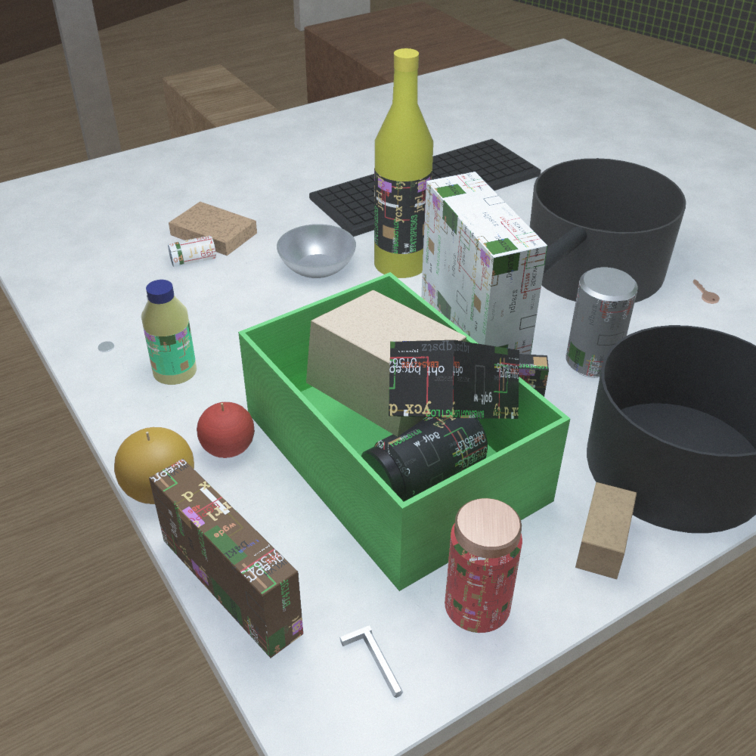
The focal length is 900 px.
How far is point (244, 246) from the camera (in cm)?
131.4
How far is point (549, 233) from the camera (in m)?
1.19
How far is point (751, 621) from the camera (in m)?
1.73
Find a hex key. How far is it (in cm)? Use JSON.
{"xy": [376, 655], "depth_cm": 80.0}
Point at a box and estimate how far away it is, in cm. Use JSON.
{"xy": [364, 354], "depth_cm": 90.3}
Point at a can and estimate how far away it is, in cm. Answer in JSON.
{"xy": [599, 317], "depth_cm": 103.5}
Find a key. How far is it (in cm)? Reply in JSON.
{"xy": [707, 294], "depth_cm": 122.4}
